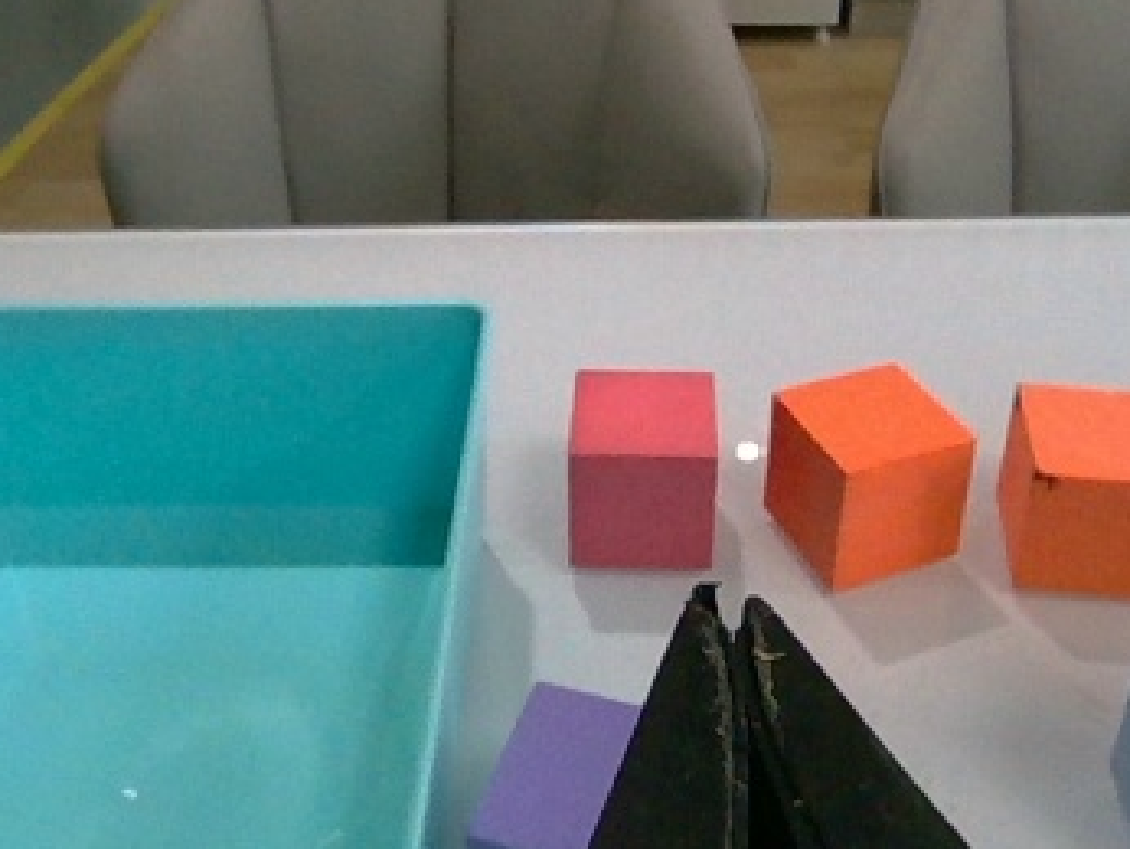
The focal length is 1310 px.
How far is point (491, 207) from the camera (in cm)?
102.5
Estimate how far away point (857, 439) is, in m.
0.503
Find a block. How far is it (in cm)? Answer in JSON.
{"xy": [870, 471], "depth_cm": 48.9}
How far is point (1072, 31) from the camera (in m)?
0.952
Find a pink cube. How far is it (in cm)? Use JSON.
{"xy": [645, 432], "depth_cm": 51.1}
